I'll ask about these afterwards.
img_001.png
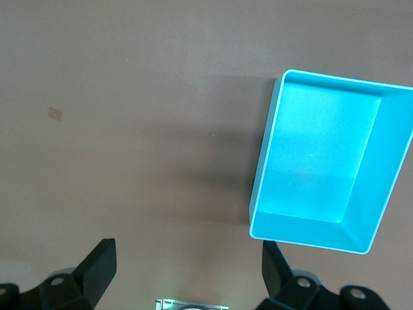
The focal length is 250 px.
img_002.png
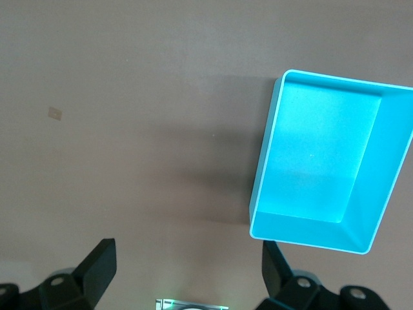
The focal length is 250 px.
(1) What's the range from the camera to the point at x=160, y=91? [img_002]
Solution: 0.524 m
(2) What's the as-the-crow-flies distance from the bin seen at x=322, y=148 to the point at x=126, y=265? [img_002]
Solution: 0.560 m
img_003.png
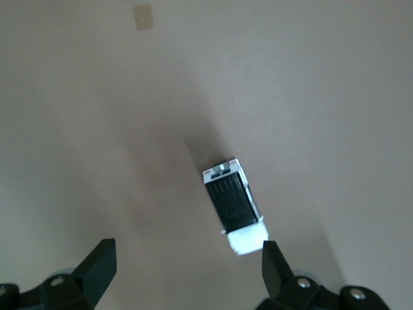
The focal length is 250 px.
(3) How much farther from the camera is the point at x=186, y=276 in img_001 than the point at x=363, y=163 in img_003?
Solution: 0.314 m
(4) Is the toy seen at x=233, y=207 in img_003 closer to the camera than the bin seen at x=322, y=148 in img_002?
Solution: Yep
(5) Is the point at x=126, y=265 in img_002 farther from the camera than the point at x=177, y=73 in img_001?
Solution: Yep
